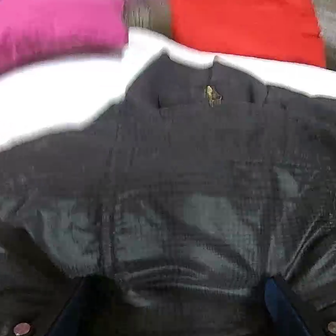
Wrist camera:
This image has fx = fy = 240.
Prompt: depth of the dark jacket at pixel (177, 197)
Answer in a sentence.
Response: In this image, the depth of the dark jacket at pixel (177, 197) is roughly 0.121 m.

Prompt: Between the white bed cover at pixel (30, 104) and the dark jacket at pixel (177, 197), what's the distance? Answer in a sentence.
Response: A straight line from the white bed cover at pixel (30, 104) to the dark jacket at pixel (177, 197) would be 0.248 m long.

Prompt: Which lies at the greater depth: point (289, 306) or point (84, 32)? Answer in a sentence.
Response: Of point (289, 306) and point (84, 32), the more remote from the camera is point (84, 32).

Prompt: How far off is the white bed cover at pixel (30, 104) from whoever took this picture? Answer in a sentence.
Response: In camera coordinates, the white bed cover at pixel (30, 104) has a depth of 0.259 m.

Prompt: camera to point (303, 61) longer than camera to point (258, 294)? (Y/N)
Response: Y.

